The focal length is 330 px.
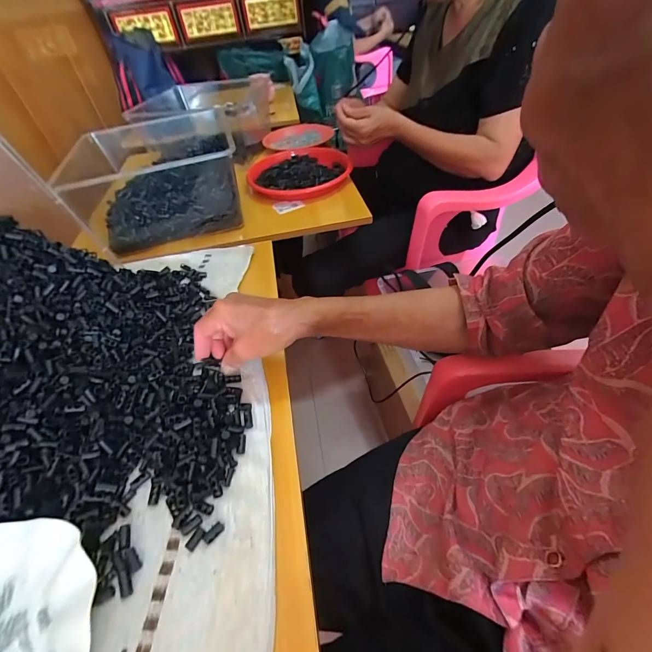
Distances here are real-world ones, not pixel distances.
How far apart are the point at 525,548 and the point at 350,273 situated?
2.063 ft

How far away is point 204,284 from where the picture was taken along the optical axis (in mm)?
522

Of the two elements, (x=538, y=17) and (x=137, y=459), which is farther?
(x=538, y=17)

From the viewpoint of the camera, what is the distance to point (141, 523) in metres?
0.302

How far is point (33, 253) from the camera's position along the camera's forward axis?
439 millimetres

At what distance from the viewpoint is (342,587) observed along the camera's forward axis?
327 mm

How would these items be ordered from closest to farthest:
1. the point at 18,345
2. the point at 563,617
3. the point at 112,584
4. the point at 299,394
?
the point at 563,617
the point at 112,584
the point at 18,345
the point at 299,394

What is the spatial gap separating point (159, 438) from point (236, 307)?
6.28 inches

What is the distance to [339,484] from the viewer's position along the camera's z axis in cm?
42.0

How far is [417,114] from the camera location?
0.730m

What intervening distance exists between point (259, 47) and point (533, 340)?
2.107 meters

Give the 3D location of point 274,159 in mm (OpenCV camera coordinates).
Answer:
(-129, -413, 817)

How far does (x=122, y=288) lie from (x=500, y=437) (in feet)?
1.674

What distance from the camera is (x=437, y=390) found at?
434 mm

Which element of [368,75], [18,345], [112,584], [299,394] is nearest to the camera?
[112,584]

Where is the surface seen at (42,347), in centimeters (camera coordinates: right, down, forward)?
(-33.2, 2.5, 38.5)

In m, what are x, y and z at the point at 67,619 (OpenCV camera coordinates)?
(-0.198, 0.224, 0.251)

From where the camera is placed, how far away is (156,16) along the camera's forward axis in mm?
1440

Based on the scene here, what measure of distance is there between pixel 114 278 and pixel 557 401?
564 mm

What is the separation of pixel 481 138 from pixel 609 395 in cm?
61.0

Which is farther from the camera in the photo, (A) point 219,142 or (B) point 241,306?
(A) point 219,142

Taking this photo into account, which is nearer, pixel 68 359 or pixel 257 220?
pixel 68 359

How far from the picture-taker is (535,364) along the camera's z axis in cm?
37.9
